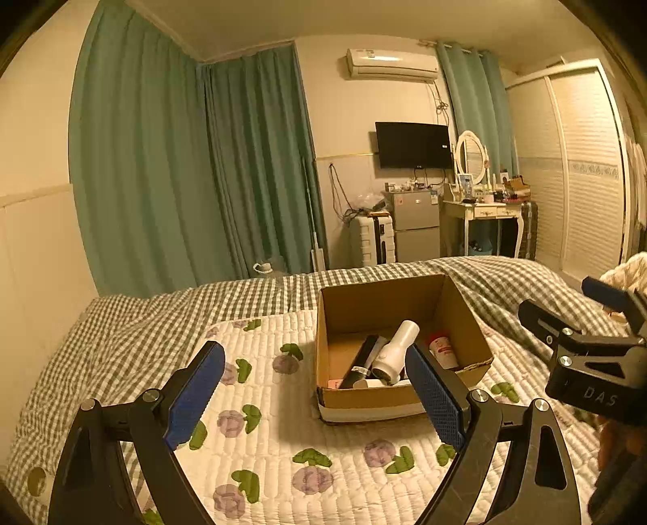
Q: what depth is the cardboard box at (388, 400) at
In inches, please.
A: around 9.7 in
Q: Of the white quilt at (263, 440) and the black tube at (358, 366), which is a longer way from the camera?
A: the black tube
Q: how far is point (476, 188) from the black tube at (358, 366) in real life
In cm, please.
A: around 225.8 cm
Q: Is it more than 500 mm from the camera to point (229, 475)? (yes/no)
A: no
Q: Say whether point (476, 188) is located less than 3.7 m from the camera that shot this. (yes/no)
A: yes
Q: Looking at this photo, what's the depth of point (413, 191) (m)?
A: around 1.761 m
